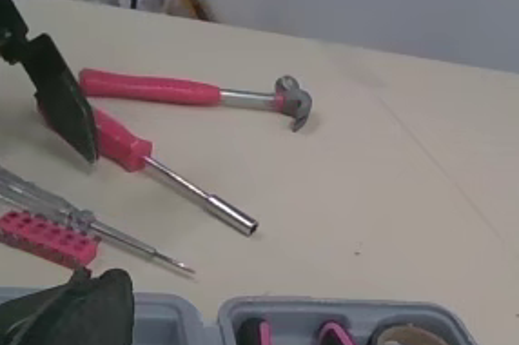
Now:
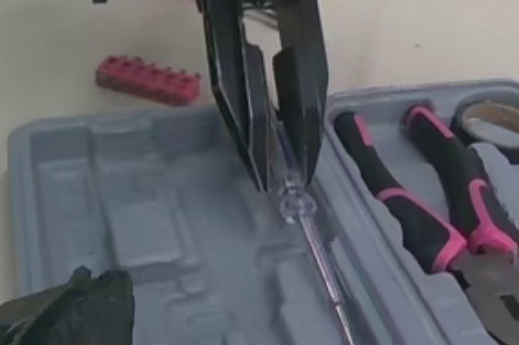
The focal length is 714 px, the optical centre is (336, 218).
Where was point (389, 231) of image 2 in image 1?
out of view
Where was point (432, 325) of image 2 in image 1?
out of view
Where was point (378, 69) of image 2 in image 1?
[306, 274]
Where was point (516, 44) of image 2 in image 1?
[457, 264]
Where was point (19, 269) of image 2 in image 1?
out of view
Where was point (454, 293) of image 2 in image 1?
out of view
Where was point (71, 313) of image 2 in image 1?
on the gripper
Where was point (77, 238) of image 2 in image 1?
out of view
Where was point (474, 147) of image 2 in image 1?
out of view
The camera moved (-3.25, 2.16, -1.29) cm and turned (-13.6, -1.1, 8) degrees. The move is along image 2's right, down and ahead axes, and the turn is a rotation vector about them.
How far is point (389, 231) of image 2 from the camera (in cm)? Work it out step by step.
Match in image 1: out of view, so can't triangulate
Depth by eye: about 26.0 cm
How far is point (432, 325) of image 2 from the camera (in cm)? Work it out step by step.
Match in image 1: out of view, so can't triangulate
Depth by eye: about 23.1 cm
